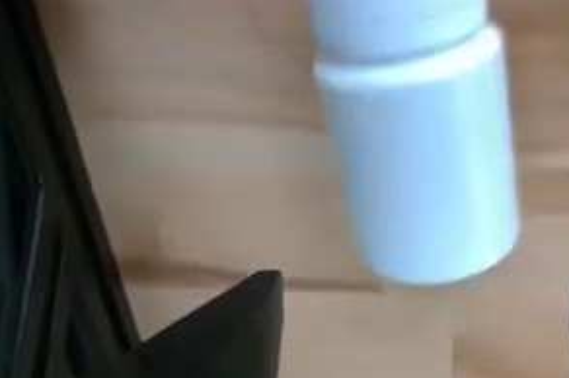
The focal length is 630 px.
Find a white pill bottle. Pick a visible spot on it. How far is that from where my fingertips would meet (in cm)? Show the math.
Where the fingertips would meet: at (435, 307), depth ≈ 11.0 cm
White pill bottle: at (408, 37), depth ≈ 11.9 cm
Ahead = object depth - fingertip depth = 11.9 - 11.0 = 0.9 cm
Right of the fingertips ≈ -0.4 cm
Down from the fingertips ≈ -4.9 cm
Distance = √(ahead² + right² + down²) = √(0.9² + (-0.4)² + (-4.9)²) = 5.0 cm
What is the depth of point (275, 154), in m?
0.176
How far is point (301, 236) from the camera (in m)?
0.191
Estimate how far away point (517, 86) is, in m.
0.159
